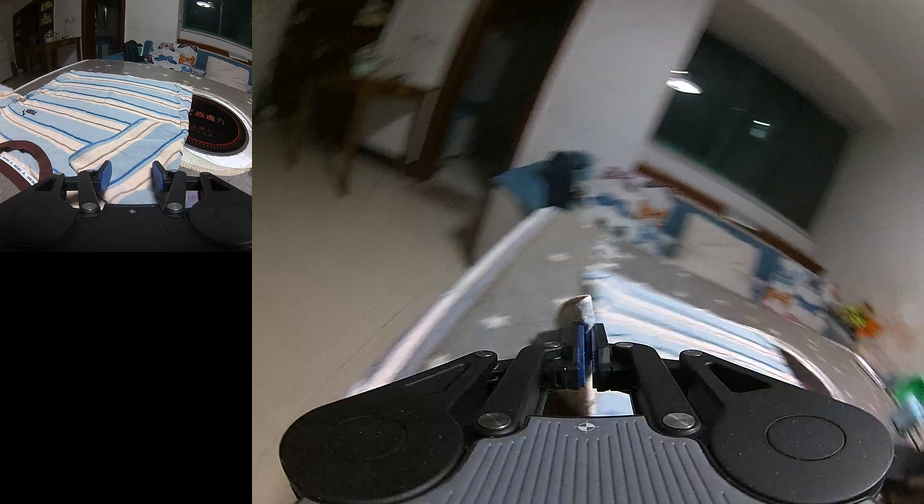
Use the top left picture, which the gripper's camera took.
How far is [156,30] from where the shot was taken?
5.584 feet

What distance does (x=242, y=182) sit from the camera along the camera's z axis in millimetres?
155

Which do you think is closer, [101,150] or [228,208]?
[228,208]

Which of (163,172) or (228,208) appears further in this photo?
(163,172)

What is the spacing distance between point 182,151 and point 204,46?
6.793 feet

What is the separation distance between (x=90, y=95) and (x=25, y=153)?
0.677 ft

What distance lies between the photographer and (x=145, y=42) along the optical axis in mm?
1685

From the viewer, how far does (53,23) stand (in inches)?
88.40

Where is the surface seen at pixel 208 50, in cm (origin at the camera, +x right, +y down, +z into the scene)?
(108.0, -102.0, 152.3)

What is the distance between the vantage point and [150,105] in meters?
0.309

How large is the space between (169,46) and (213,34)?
1.155 m

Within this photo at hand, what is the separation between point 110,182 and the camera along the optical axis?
0.156m

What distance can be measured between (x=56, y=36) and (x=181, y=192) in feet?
9.939

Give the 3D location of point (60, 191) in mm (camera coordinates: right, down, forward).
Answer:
(-35, 34, 66)

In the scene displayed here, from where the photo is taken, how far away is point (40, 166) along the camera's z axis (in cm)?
17.1

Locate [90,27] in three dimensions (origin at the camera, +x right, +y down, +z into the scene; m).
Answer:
(-0.676, -1.840, 2.210)

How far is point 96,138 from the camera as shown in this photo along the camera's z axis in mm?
223

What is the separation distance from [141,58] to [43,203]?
5.297 ft

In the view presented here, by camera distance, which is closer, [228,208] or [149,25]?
[228,208]

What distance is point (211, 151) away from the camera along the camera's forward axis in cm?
21.1

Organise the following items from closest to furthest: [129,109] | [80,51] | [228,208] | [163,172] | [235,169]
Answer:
[228,208], [163,172], [235,169], [129,109], [80,51]

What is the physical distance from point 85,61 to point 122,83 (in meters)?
0.454

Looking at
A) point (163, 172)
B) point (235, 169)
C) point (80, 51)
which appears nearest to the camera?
point (163, 172)
